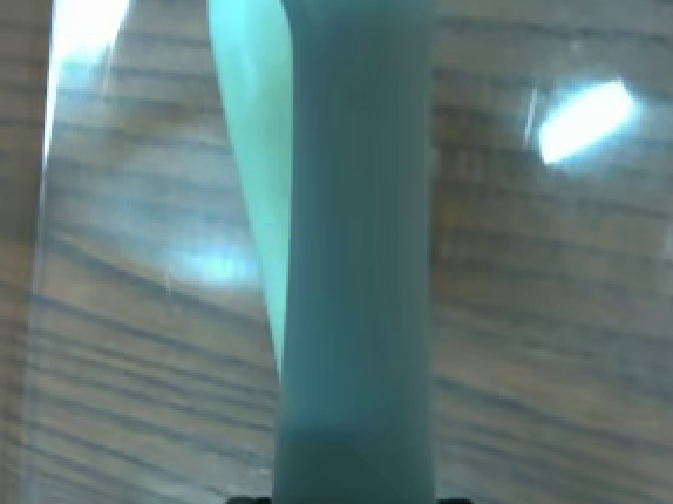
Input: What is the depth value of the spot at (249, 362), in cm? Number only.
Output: 16.6
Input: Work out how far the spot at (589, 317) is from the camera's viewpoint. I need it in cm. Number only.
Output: 15.6
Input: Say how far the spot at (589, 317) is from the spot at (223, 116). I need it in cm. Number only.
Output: 8.6
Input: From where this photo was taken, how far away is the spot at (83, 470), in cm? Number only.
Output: 17.6
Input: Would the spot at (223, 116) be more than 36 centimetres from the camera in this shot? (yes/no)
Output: No.
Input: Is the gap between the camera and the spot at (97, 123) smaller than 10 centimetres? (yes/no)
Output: No.
